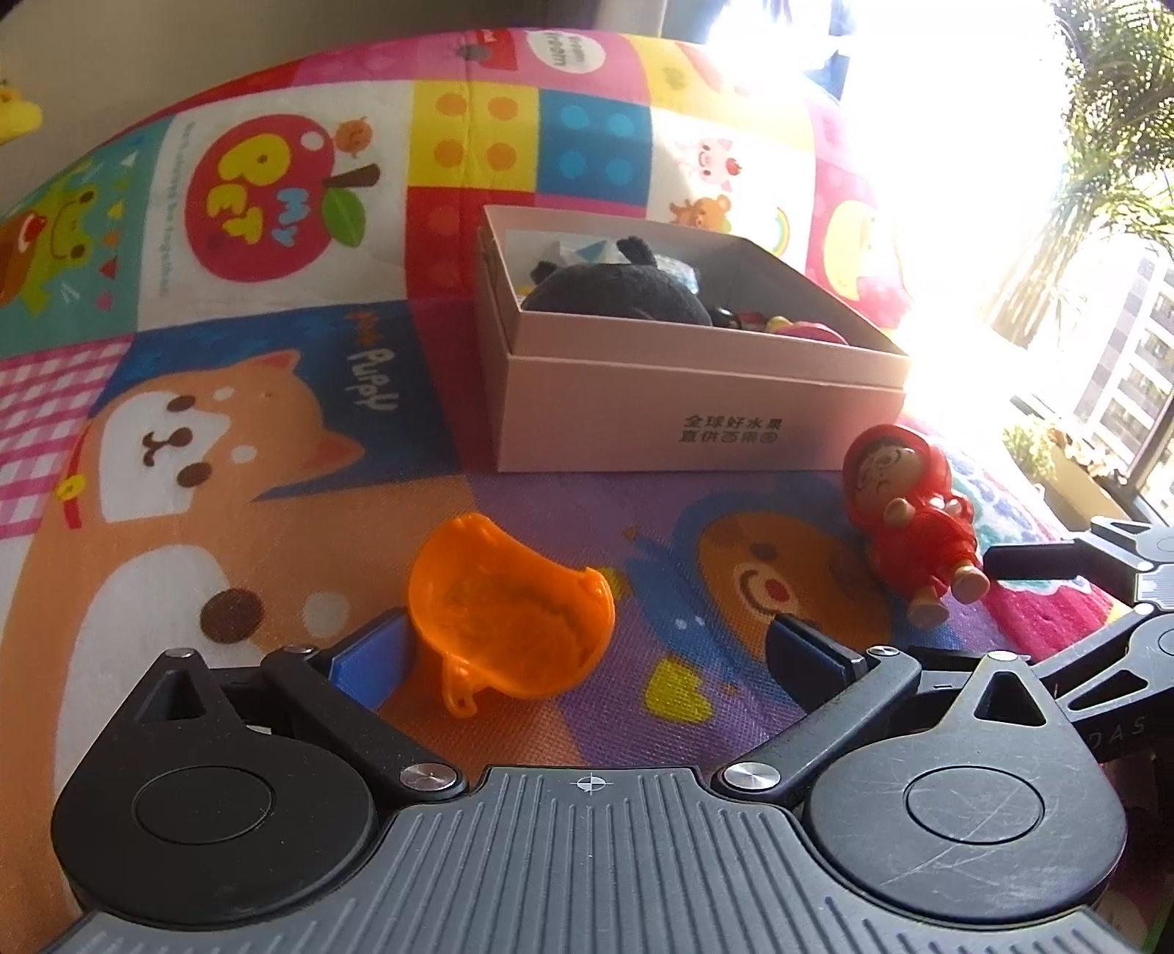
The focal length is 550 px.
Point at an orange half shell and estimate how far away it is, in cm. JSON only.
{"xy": [507, 616], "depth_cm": 13.4}
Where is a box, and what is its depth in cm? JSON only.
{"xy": [698, 382], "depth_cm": 20.6}
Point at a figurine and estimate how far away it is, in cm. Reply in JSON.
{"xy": [916, 514], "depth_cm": 18.0}
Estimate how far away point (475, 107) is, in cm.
33.5
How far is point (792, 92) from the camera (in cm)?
44.9
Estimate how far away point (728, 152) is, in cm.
42.4
